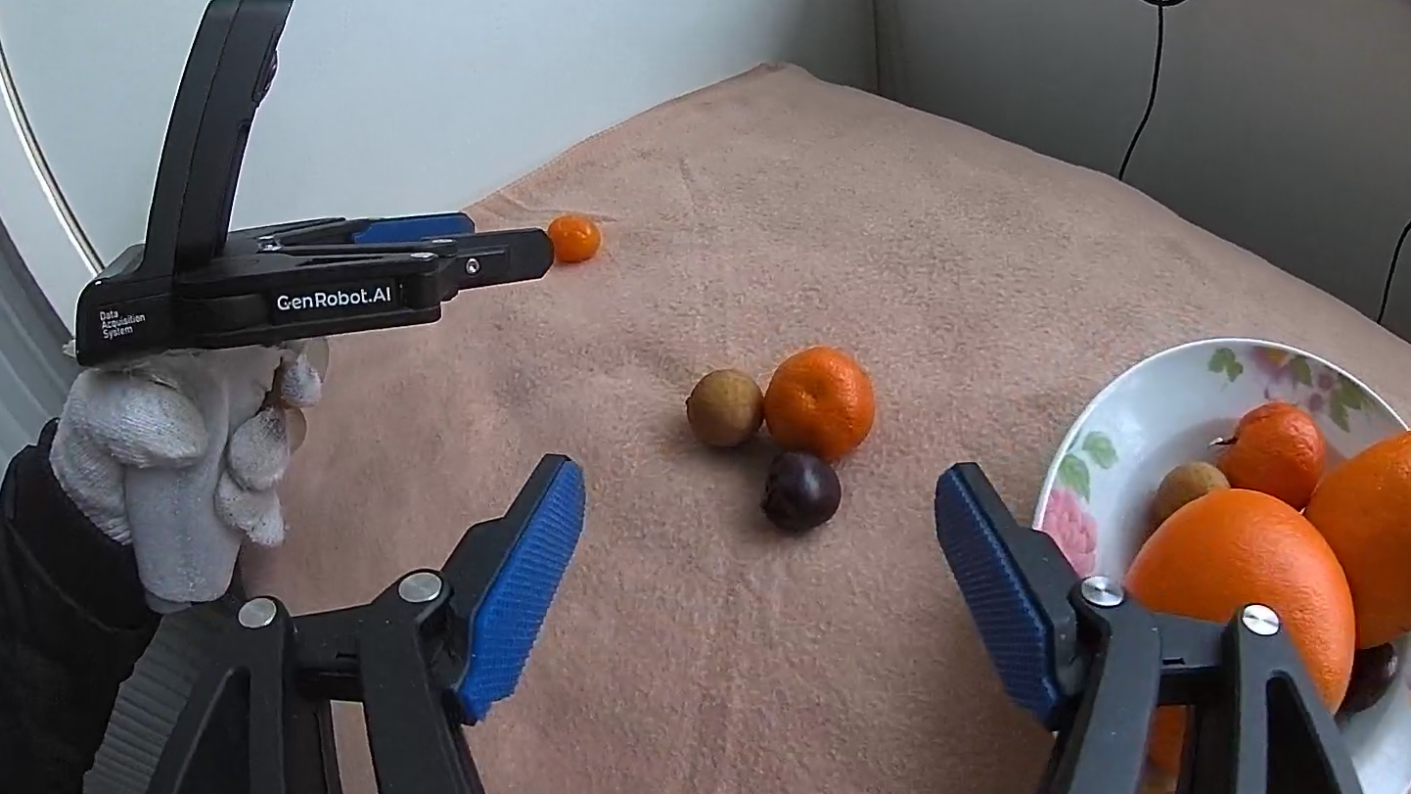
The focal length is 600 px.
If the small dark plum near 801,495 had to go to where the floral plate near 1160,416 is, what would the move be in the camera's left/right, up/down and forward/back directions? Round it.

Right 12 cm, up 2 cm, back 1 cm.

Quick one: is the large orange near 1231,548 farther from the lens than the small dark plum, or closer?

Closer.

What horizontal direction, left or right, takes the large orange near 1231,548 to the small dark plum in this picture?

Left.

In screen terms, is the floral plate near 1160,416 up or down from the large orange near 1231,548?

Up.

